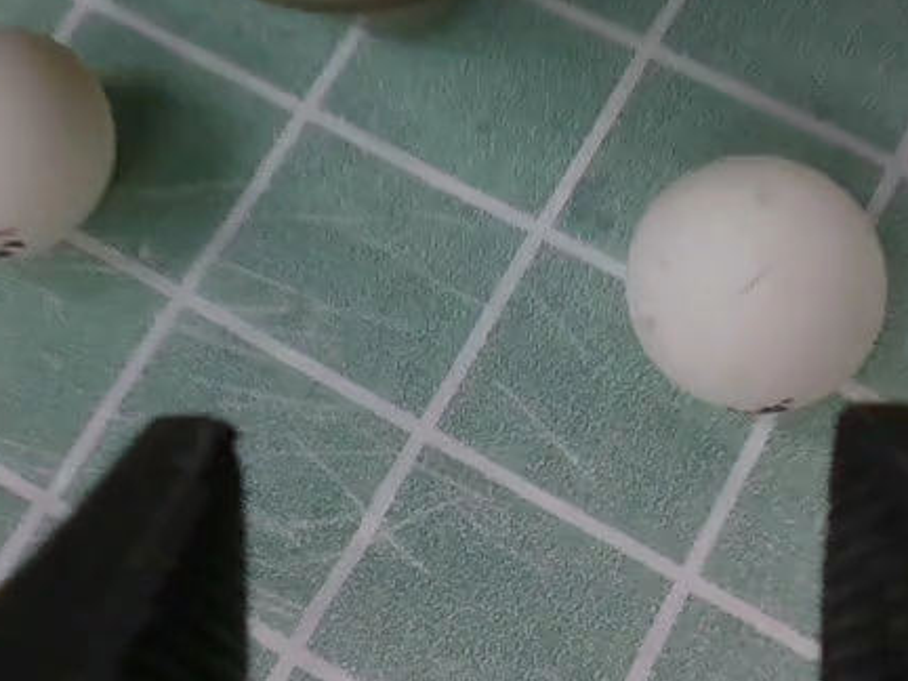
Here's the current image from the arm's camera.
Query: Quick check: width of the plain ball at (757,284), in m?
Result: 0.036 m
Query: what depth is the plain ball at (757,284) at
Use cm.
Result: 25.7 cm
